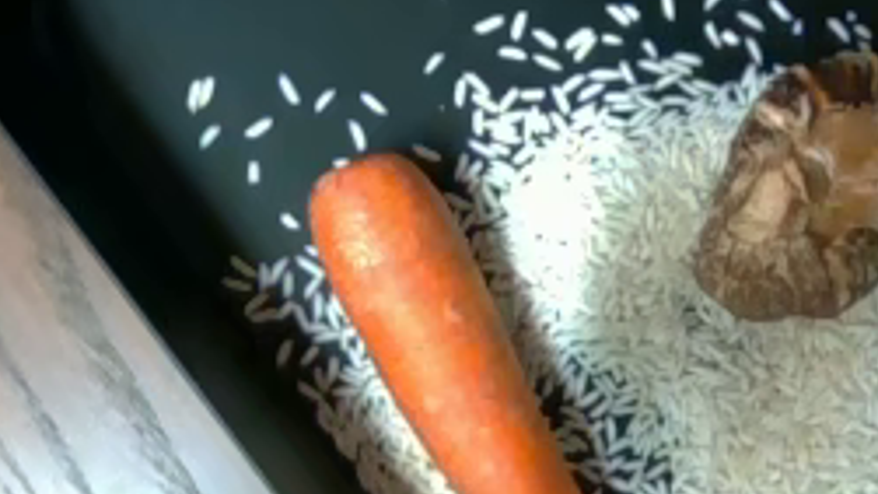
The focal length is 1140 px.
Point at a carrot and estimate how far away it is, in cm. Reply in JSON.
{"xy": [393, 247], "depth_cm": 22.7}
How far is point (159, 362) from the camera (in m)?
0.254
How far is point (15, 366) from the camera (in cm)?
25.0
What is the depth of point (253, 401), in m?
0.251
